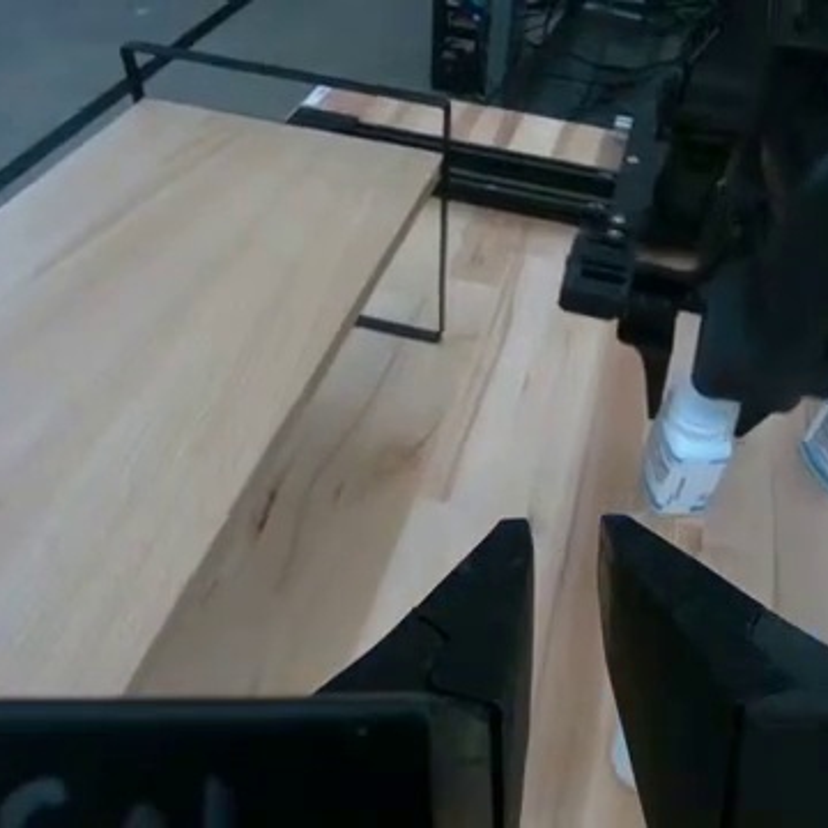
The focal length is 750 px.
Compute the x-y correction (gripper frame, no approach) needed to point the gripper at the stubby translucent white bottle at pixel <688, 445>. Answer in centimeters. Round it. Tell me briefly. The gripper should go 10cm right and 10cm down.
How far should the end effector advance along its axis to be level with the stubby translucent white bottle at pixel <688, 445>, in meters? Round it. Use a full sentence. The axial distance from the jaws to the stubby translucent white bottle at pixel <688, 445> is 0.29m.
